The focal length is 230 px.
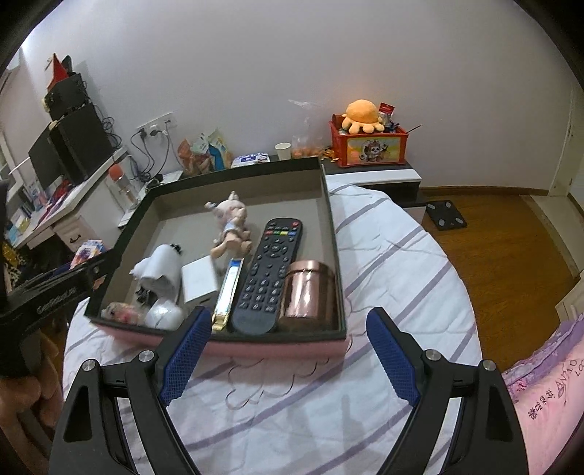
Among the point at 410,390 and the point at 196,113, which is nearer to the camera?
the point at 410,390

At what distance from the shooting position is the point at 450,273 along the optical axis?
20.3 centimetres

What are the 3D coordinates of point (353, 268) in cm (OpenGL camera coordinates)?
(6.9, -1.8, -23.0)

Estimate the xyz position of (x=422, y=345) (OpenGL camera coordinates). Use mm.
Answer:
(121, -84, -162)

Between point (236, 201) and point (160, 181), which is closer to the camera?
point (236, 201)

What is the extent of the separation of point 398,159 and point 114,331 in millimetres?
1128

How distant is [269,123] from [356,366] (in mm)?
1096

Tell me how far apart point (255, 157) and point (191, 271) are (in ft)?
3.179

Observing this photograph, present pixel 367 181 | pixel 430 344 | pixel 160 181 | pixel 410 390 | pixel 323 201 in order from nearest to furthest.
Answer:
pixel 410 390, pixel 430 344, pixel 323 201, pixel 367 181, pixel 160 181

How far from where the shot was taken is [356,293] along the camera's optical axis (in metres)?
0.211

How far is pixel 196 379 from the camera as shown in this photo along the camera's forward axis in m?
0.178

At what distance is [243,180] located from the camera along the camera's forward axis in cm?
31.0

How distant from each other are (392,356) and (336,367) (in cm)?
10.5

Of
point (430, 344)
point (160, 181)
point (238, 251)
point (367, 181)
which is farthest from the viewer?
point (160, 181)

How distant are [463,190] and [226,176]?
1728mm

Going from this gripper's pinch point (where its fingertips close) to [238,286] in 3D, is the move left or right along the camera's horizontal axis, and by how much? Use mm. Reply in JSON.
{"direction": "left", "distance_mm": 50}

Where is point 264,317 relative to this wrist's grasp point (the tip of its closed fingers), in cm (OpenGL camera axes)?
(-2.1, -2.1, -6.1)

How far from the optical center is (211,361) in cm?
18.9

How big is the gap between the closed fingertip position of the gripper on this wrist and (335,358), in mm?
82

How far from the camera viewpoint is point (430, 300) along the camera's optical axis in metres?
0.187

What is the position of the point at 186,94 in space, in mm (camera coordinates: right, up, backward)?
(-492, 761, -822)

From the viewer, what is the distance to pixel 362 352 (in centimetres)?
17.3

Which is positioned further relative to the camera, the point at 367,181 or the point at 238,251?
the point at 367,181

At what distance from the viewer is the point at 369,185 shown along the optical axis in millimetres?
866

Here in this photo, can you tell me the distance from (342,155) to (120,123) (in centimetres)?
122.5

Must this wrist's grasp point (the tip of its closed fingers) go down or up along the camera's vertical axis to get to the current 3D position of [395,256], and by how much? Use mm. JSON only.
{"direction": "up", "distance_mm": 30}

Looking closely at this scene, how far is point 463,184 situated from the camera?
4.014 feet
